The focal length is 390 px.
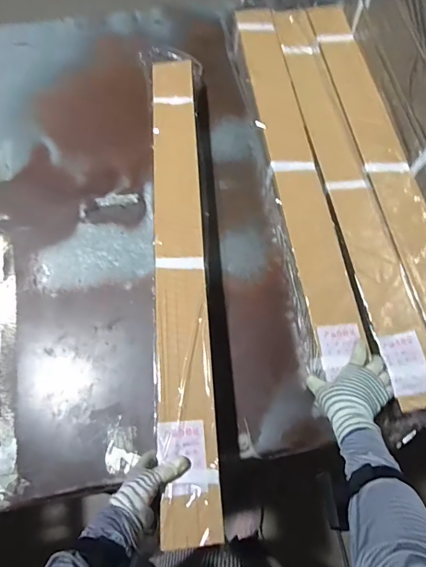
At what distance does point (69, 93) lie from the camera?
1094mm

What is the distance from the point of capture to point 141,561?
0.50 metres

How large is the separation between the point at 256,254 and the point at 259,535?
0.97 metres

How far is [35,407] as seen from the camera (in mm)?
740

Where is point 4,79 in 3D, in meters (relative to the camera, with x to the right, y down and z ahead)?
(-0.555, -0.542, 1.048)

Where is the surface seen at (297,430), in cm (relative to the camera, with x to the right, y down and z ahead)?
(15.6, 27.2, 72.9)

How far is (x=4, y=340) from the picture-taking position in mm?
786

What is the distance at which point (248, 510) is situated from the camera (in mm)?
1267

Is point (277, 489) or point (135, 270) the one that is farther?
point (277, 489)

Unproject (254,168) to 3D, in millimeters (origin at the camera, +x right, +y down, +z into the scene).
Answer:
(99, -276, 943)

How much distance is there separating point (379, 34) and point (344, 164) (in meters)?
0.31

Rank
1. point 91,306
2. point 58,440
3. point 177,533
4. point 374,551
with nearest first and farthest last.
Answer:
point 374,551, point 177,533, point 58,440, point 91,306

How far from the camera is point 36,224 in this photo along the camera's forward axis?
88.0 centimetres

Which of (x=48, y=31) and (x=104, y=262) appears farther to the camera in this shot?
(x=48, y=31)

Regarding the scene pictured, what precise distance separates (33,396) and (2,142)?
632mm

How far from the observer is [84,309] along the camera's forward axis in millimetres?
806

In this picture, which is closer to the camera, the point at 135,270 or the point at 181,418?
the point at 181,418

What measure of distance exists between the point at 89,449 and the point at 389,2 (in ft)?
3.52

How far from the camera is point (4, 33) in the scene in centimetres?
107.8

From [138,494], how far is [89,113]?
94.5 centimetres

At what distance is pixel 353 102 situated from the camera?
0.89 metres

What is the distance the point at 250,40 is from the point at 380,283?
0.68 meters

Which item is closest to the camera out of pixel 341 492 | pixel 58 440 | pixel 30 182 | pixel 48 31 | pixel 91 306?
pixel 341 492
